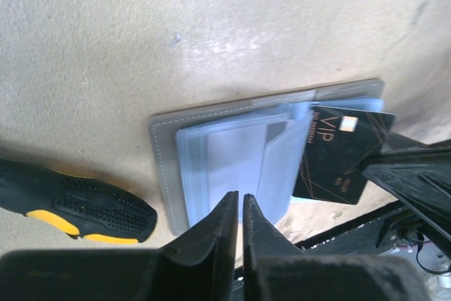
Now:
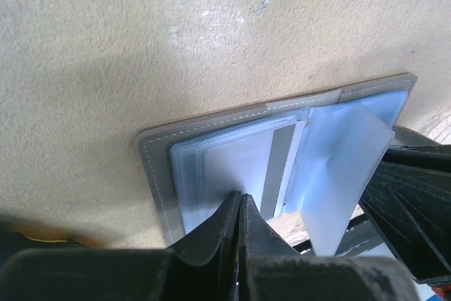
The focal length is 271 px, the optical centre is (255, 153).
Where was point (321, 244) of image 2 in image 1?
hidden
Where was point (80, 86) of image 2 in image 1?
[33, 107]
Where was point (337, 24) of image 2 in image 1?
[250, 51]
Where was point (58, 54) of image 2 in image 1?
[13, 84]
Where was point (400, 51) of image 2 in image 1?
[324, 69]
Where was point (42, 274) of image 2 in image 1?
on the gripper
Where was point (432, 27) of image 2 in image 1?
[351, 48]
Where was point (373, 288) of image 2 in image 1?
on the gripper
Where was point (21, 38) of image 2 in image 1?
out of view
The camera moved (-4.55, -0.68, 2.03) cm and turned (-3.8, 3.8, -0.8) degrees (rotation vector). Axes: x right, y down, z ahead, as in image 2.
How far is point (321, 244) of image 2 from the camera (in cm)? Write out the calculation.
Match in image 1: hidden, so can't triangulate
Depth ~ 17.1 cm
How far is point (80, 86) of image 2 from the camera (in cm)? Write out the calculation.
Match in image 1: (33, 107)
Lens distortion: small
With the camera's turn undone = (33, 107) rotated by (3.8, -3.8, 0.8) degrees = (-2, 81)
Shift in x = -2 - 80 = -82 px
Pixels from centre = -2 - 255 = -257 px
Depth = (focal length * move right - pixels from centre * move ahead) / shift = (271 * (-4.55) - (-257) * 2.03) / (-82) = (-1233.05 - (-521.71)) / (-82) = -711.34 / (-82) = 8.7 cm
